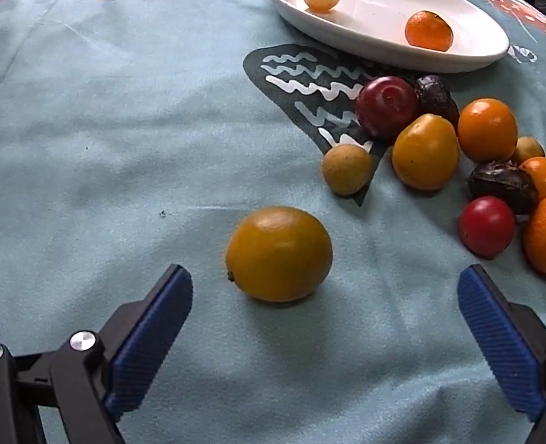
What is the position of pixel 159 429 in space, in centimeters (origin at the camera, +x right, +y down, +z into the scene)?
(-4.4, 7.7, 11.3)

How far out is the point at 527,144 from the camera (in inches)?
7.58

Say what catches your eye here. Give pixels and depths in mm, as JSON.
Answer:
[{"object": "table", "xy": [89, 124], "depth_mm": 193}, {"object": "dull-yellow citrus", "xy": [280, 254], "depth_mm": 131}]

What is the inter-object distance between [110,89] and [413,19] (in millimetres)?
246

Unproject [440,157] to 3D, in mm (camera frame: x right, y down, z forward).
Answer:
(86, -32, 170)

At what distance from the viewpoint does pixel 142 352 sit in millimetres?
85

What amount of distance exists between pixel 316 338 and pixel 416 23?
259 mm

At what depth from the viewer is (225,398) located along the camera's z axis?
12.4 cm

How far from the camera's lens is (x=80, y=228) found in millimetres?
156

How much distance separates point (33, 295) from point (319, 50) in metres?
0.25

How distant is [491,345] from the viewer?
0.08m

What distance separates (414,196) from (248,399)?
13.5 cm

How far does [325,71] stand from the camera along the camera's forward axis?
24.2 centimetres

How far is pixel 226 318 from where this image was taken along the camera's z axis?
0.467 feet

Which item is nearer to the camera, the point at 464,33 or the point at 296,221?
the point at 296,221

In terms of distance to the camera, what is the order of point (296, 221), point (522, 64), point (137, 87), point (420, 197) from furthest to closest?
point (522, 64) > point (137, 87) > point (420, 197) > point (296, 221)

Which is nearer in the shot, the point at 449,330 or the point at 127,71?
the point at 449,330

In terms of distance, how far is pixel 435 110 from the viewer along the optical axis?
0.19 meters
